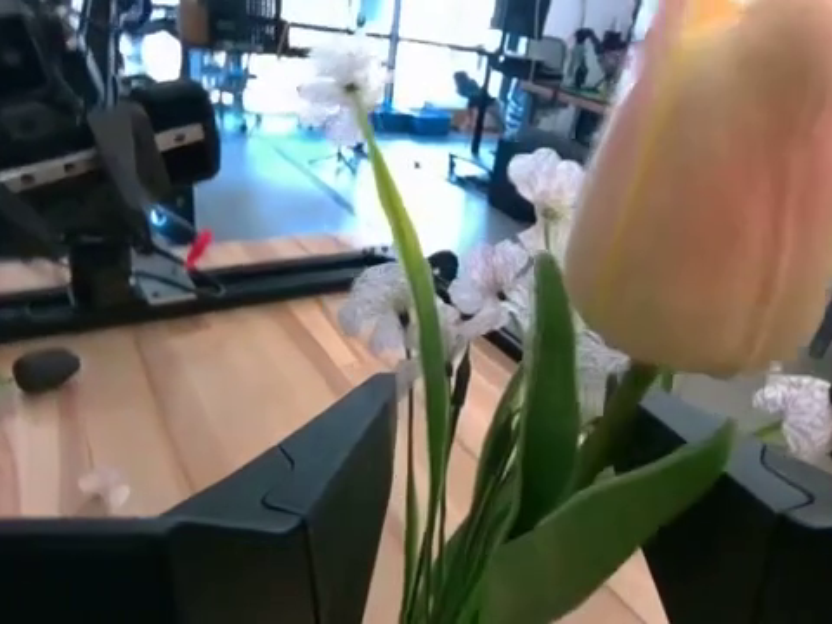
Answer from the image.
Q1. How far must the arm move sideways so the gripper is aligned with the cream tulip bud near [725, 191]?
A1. Right by 1.9cm.

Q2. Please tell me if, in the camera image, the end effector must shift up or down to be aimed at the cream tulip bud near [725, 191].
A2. Up.

